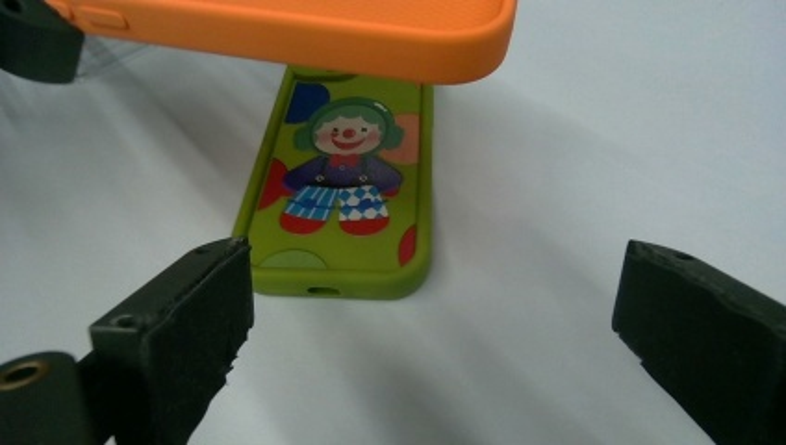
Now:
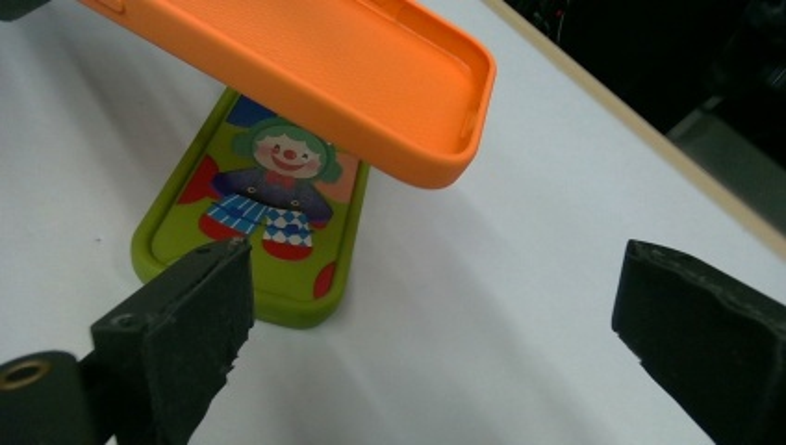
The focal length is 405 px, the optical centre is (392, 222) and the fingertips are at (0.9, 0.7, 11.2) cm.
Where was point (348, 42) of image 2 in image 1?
out of view
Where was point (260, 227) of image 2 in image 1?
[334, 210]
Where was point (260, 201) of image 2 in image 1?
[330, 186]
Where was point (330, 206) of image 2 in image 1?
[399, 171]
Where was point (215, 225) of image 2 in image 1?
[294, 220]
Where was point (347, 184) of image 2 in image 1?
[412, 144]
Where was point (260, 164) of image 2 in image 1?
[323, 151]
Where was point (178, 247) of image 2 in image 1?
[266, 249]
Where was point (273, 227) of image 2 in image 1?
[347, 207]
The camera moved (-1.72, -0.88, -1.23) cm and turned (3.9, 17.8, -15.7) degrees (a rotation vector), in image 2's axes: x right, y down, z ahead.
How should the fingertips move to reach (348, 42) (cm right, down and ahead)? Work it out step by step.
In image 1: out of view, so can't triangulate
Estimated depth ≈ 12.6 cm
Right of the camera = (x - centre x) * depth / focal length = (348 - 392) * 12.6 / 405 = -1.4 cm
Down from the camera = (y - centre y) * depth / focal length = (42 - 222) * 12.6 / 405 = -5.6 cm
Offset = (right, down, depth) - fingertips = (-1.4, -5.6, 12.6) - (0.9, 0.7, 11.2) = (-2.3, -6.3, 1.4) cm
Between the fingers? no
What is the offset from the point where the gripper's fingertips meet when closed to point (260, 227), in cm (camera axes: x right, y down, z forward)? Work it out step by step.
In image 1: (334, 210)
Lens distortion: small
With the camera's turn undone = (334, 210) rotated by (-3.9, -17.8, 15.7) degrees = (199, 202)
Disparity in x = 199 - 260 = -61 px
Pixels from centre = 199 - 392 = -193 px
Depth = (focal length * move right - pixels from centre * move ahead) / disparity = (405 * (-1.72) - (-193) * (-1.23)) / (-61) = (-696.6 - 237.39) / (-61) = -933.99 / (-61) = 15.3 cm
Right of the camera = (x - centre x) * depth / focal length = (260 - 392) * 15.3 / 405 = -5.0 cm
Down from the camera = (y - centre y) * depth / focal length = (227 - 222) * 15.3 / 405 = 0.2 cm
Offset = (right, down, depth) - fingertips = (-5.0, 0.2, 15.3) - (0.9, 0.7, 11.2) = (-5.9, -0.5, 4.1) cm
Between the fingers? no
